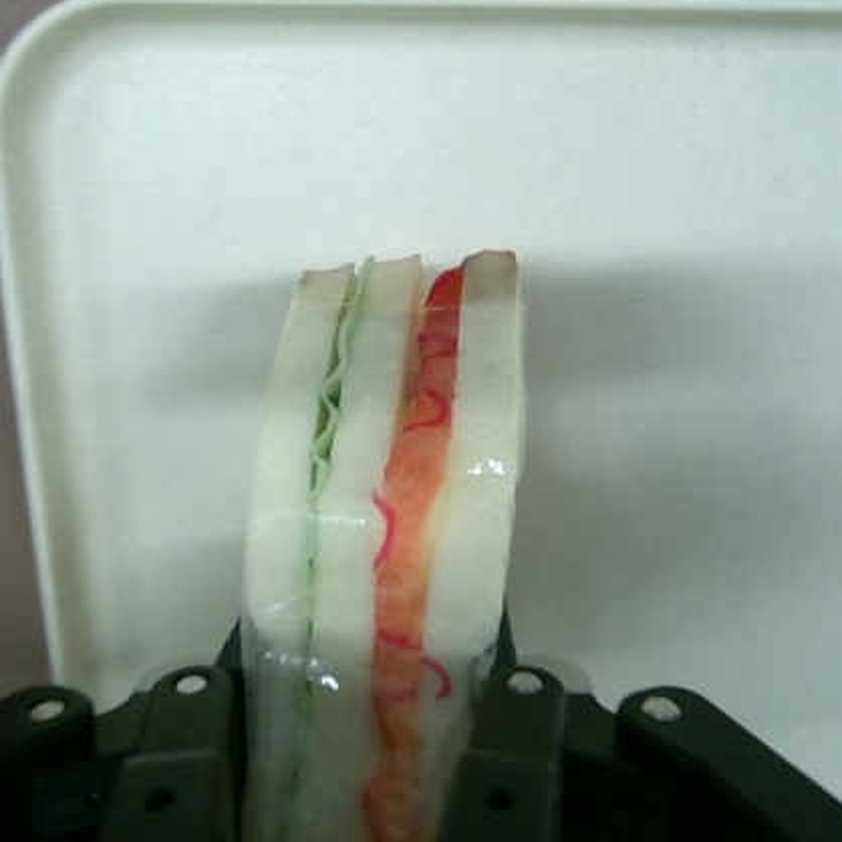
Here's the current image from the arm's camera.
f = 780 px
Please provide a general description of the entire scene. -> A dark two-fingered gripper is holding a layered sandwich in clear wrapping, with white bread and green and orange-red fillings. Behind it is a plain, off-white tray with a raised rim and a rounded corner.
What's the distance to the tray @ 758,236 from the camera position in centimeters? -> The depth at the tray @ 758,236 is 20.1 cm.
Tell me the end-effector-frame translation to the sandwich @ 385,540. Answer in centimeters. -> Expressed in the hand's own frame, the displacement to the sandwich @ 385,540 is 0.3 cm to the right, 3.1 cm up and 3.3 cm back.
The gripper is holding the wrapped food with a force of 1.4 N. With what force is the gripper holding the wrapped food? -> 1.4 N
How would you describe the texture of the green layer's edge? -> Wavy and ruffled
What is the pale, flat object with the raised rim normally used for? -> Holding or carrying items
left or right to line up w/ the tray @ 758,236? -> To line up with the tray @ 758,236, the gripper must shift right.
